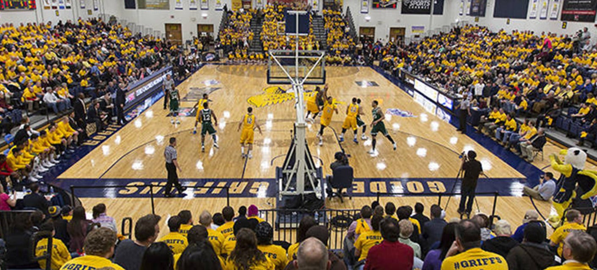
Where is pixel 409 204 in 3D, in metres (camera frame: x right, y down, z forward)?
(2.54, 1.59, 10.08)

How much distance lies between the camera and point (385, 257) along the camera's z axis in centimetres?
397

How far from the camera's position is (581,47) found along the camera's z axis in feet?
70.6

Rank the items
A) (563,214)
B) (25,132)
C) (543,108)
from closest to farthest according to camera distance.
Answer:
(563,214) → (25,132) → (543,108)

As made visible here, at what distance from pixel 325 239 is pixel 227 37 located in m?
33.4

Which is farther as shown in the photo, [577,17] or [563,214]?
[577,17]

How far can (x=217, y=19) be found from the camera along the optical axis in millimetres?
39188

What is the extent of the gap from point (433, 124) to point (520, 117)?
10.6 feet

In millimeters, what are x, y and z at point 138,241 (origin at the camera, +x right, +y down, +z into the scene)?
(-1494, 995, 4102)

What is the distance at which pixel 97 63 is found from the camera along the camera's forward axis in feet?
70.9

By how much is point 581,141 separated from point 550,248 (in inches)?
382

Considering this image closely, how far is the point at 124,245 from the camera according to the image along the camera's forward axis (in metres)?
4.11

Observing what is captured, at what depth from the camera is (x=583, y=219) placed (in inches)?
310

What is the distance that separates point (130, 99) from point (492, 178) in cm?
1435

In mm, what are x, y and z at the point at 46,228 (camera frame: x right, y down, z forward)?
(-2878, 1073, 5016)

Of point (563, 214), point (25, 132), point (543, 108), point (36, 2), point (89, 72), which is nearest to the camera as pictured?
point (563, 214)

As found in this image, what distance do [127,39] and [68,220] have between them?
91.4 feet

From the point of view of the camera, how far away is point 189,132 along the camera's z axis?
1522cm

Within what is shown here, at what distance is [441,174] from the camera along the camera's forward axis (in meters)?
11.8

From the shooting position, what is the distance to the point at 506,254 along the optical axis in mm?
4555

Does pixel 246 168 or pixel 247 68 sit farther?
pixel 247 68

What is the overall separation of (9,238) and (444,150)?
11676 mm

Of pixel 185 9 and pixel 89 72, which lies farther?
pixel 185 9
